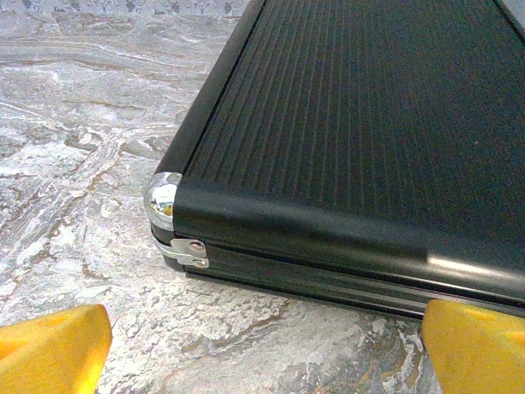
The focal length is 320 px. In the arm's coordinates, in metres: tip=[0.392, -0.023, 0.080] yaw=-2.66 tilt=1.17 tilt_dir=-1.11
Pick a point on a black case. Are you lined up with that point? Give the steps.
Black case: at (347, 149)
Going straight down, the gripper lands at: (259, 372)
Gap right in the image ≈ 0.034 m
Gap up in the image ≈ 0.070 m
Image right, in the arm's axes = (cos(yaw), sin(yaw)) = (cos(-2.66), sin(-2.66)) = (-0.886, -0.463)
Image up, in the arm's axes = (-sin(yaw), cos(yaw)) = (0.463, -0.886)
Move = gap right × image right + gap up × image up = 0.034 × (-0.886, -0.463) + 0.070 × (0.463, -0.886) = (0.002, -0.078) m
Goal = tip + move = (0.392, -0.023) + (0.002, -0.078) = (0.394, -0.101) m
Length of the move = √(0.002² + (-0.078)²) = 0.078 m
Lined up (within 0.02 m)? 0.078 ≥ 0.02, so no
